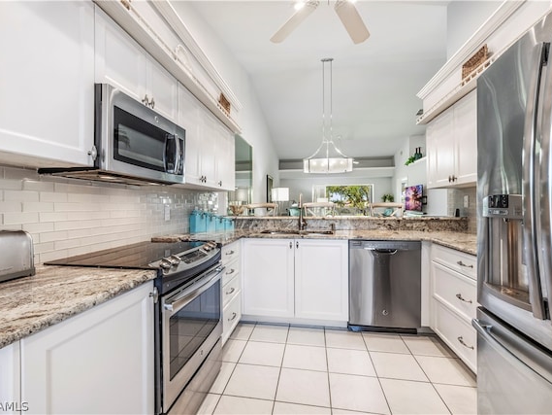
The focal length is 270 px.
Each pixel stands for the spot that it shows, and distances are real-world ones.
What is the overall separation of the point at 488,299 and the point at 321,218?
2.06 metres

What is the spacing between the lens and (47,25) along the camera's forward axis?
0.96 m

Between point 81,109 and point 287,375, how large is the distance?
1955mm

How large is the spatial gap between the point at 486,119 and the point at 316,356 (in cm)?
189

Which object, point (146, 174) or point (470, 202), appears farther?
point (470, 202)

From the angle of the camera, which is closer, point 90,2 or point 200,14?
point 90,2

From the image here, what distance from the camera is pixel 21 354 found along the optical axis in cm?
64

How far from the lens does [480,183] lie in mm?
1183

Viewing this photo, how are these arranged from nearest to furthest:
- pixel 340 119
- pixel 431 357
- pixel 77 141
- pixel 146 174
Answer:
pixel 77 141 → pixel 146 174 → pixel 431 357 → pixel 340 119

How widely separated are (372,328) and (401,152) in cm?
645

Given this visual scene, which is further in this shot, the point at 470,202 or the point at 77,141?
the point at 470,202

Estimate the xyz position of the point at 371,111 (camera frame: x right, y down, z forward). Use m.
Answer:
(2.13, -2.16, 6.19)

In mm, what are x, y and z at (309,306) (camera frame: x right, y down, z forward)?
(319, 937, 2599)

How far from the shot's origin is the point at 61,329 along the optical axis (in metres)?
0.74

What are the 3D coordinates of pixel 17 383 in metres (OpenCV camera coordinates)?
(-0.61, 0.41, 0.63)

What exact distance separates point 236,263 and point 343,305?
3.52ft

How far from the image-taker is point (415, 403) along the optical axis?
1.63 meters

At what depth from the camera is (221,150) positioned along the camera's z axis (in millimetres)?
2774

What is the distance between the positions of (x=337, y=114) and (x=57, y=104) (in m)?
5.98

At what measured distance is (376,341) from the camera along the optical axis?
2.38 metres

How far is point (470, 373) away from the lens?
1.92 metres

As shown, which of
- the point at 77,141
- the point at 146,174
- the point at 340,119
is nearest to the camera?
the point at 77,141

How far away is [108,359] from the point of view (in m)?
0.92
